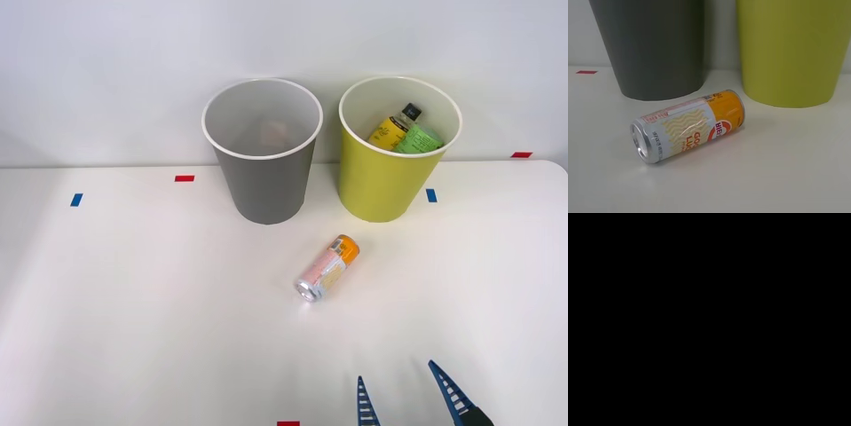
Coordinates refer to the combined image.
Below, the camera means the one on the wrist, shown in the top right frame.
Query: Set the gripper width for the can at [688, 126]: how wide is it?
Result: Approximately 5.5 centimetres.
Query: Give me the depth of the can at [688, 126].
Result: Estimated at 30.5 centimetres.
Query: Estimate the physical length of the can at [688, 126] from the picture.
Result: Maybe 13.7 centimetres.
